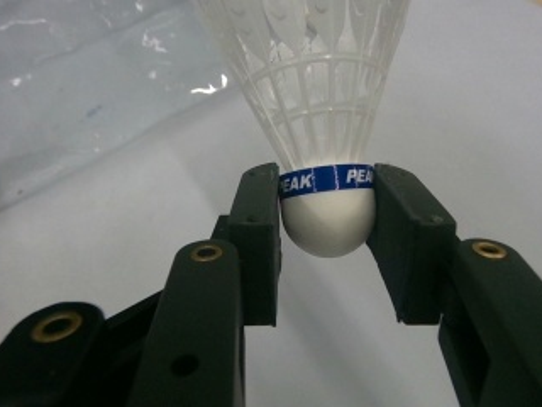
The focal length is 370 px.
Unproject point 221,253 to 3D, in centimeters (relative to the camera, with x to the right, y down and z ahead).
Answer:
(-1.0, 1.0, 7.4)

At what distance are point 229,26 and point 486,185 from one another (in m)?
0.150

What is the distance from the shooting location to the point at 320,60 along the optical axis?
0.093 m

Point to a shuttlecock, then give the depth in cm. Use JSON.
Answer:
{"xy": [327, 128], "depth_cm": 9.8}

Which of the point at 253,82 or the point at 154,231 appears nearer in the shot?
the point at 253,82

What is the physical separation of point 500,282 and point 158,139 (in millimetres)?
202

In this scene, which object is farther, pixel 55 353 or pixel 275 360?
pixel 275 360

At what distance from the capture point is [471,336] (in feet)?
0.222

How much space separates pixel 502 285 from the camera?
60mm

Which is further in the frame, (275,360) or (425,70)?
(425,70)

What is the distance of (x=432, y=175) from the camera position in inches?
7.33

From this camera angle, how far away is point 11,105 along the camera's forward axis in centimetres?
25.4

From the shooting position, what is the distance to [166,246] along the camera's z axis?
0.190 metres

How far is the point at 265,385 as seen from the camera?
152 mm

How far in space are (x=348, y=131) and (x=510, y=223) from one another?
0.120 metres

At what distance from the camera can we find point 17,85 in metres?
0.264

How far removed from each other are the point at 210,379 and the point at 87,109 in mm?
239

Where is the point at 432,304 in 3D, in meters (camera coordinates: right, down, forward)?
(0.036, 0.023, 0.080)
